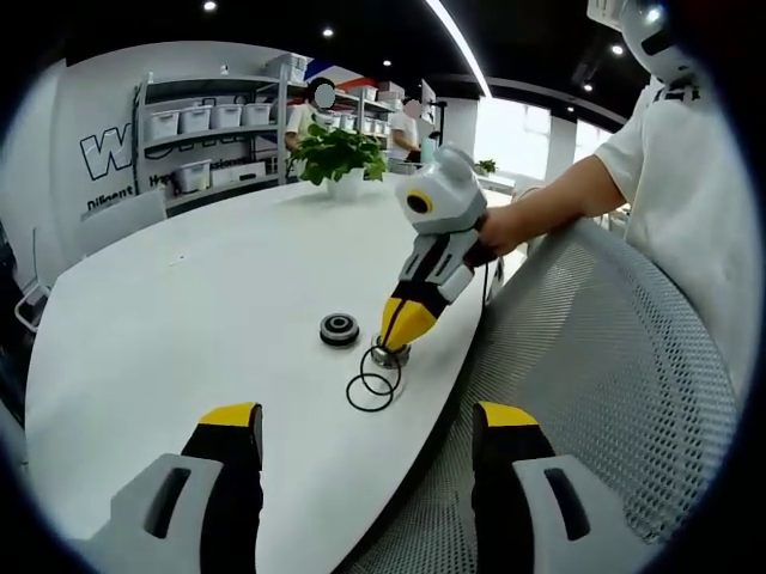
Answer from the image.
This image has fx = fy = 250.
> gripper aperture needed for the metal wheel in cm? Use a full sentence.
The metal wheel has a width of 4.3cm.
> farther from camera: the metal wheel or the potted plant? Use a full sentence.
Comparing the potted plant and the metal wheel, the more distant object is the potted plant.
> Measure the metal wheel at [339, 329] to the potted plant at [339, 153], straight line. (in cm) Use a full sentence.
The Euclidean distance from the metal wheel to the potted plant measures 76.2cm.
